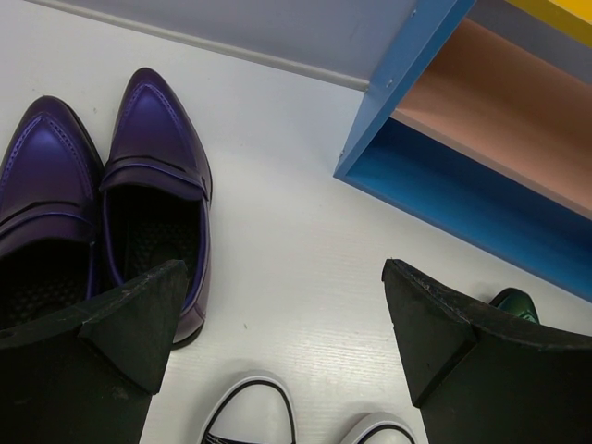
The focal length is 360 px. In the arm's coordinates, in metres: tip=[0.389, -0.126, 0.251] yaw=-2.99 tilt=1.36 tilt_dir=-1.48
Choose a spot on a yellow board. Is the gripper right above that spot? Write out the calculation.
Yellow board: pixel (570, 16)
Where the gripper would land: (226, 347)
Offset right in the picture ≈ 0.176 m
Offset up in the picture ≈ 0.172 m
Picture right, in the arm's axes = (cos(yaw), sin(yaw)) = (cos(-2.99), sin(-2.99)) = (-0.989, -0.151)
Picture up, in the arm's axes = (-sin(yaw), cos(yaw)) = (0.151, -0.989)
Move = offset right × picture right + offset up × picture up = 0.176 × (-0.989, -0.151) + 0.172 × (0.151, -0.989) = (-0.148, -0.197) m
Goal = tip + move = (0.389, -0.126) + (-0.148, -0.197) = (0.241, -0.323) m
Distance to move = √((-0.148)² + (-0.197)²) = 0.246 m
Lined up (within 0.02 m)? 0.246 ≥ 0.02, so no
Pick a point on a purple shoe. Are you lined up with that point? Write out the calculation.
Purple shoe: pixel (157, 180)
Where the gripper would land: (226, 347)
Offset right in the picture ≈ -0.078 m
Offset up in the picture ≈ 0.120 m
Picture right, in the arm's axes = (cos(yaw), sin(yaw)) = (cos(-2.99), sin(-2.99)) = (-0.989, -0.151)
Picture up, in the arm's axes = (-sin(yaw), cos(yaw)) = (0.151, -0.989)
Move = offset right × picture right + offset up × picture up = -0.078 × (-0.989, -0.151) + 0.120 × (0.151, -0.989) = (0.095, -0.107) m
Goal = tip + move = (0.389, -0.126) + (0.095, -0.107) = (0.484, -0.233) m
Distance to move = √(0.095² + (-0.107)²) = 0.143 m
Lined up (within 0.02 m)? 0.143 ≥ 0.02, so no
